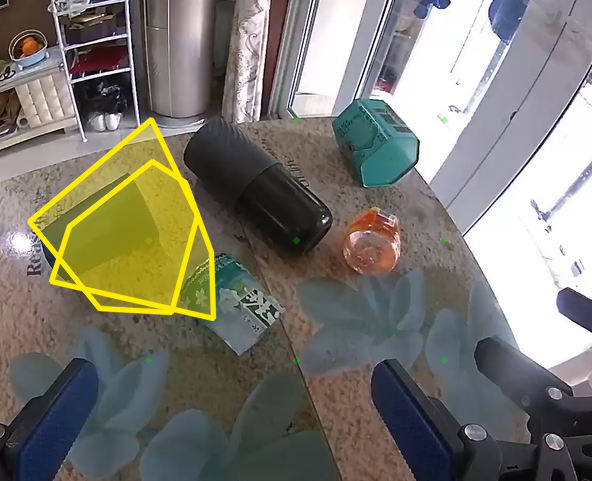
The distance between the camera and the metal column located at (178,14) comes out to 112.5 centimetres.
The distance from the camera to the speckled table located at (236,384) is 28.1 centimetres.
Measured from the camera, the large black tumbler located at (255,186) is 33.2 centimetres away.
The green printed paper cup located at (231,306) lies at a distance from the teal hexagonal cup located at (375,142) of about 27.9 centimetres.
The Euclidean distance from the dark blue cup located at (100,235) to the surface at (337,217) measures 28.4 centimetres.
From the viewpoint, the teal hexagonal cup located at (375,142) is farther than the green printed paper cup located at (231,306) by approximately 14.6 centimetres.
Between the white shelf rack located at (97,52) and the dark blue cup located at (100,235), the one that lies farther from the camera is the white shelf rack.
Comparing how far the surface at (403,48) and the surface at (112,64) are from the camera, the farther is the surface at (403,48).
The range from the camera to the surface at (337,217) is 42.5 centimetres.
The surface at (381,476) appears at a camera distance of 25.8 centimetres.
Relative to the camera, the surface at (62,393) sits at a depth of 7.2 centimetres.
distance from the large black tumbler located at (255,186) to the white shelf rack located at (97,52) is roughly 160.2 centimetres
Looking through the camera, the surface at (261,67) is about 143.5 centimetres away.
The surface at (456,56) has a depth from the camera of 195.4 centimetres.
